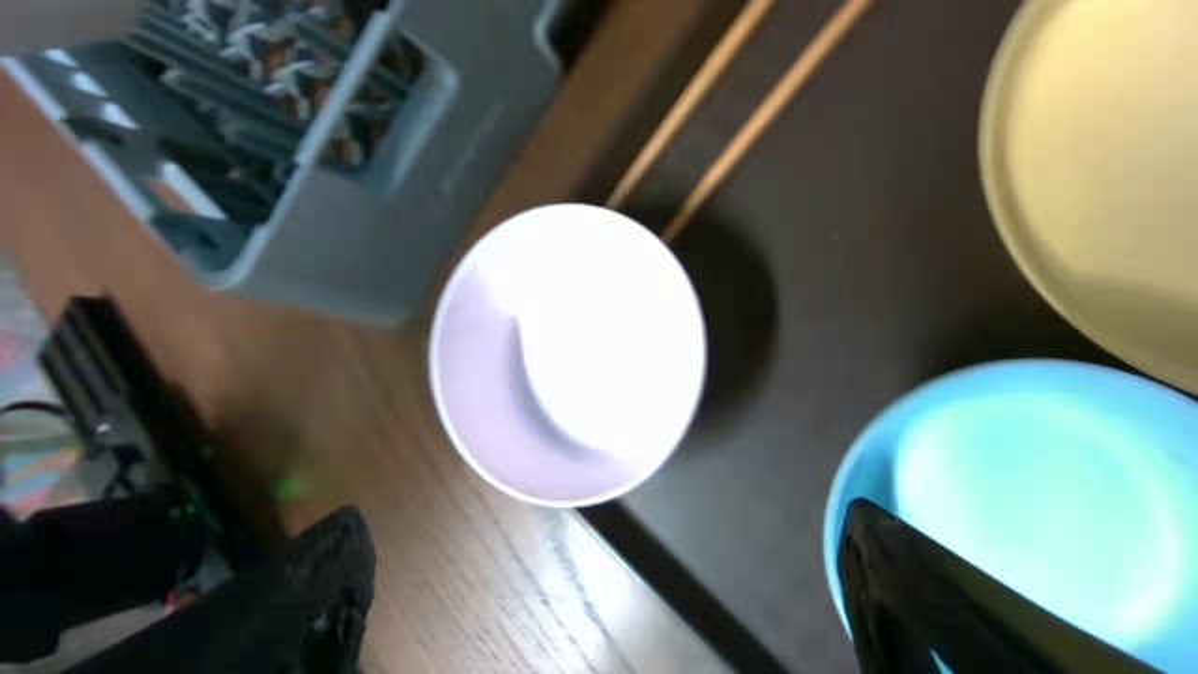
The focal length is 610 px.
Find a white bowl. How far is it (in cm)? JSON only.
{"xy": [568, 345], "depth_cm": 28.8}
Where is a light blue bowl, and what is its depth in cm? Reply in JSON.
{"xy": [1030, 457], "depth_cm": 21.4}
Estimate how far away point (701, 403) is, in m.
0.265
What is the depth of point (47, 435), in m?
0.414
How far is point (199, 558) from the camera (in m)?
0.344
